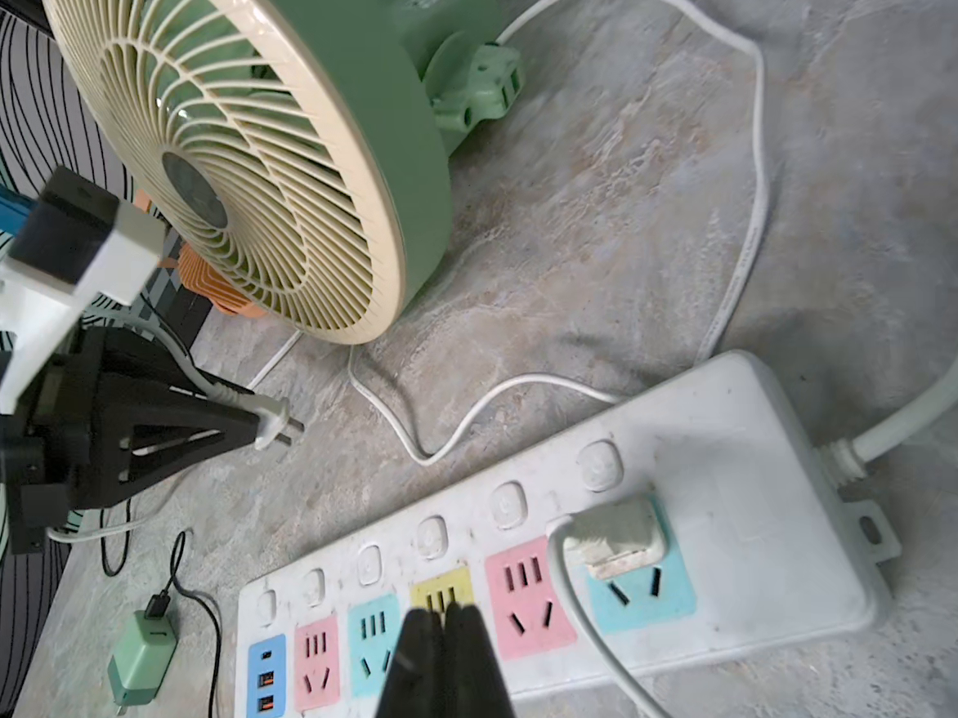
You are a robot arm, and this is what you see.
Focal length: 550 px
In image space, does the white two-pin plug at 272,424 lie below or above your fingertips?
In the photo, the white two-pin plug at 272,424 is above the fingertips.
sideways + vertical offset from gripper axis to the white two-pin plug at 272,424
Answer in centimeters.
It's 9.5 cm left and 10.7 cm down in the gripper's frame.
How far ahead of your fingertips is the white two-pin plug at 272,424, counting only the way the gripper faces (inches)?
7.8 in along the approach axis.
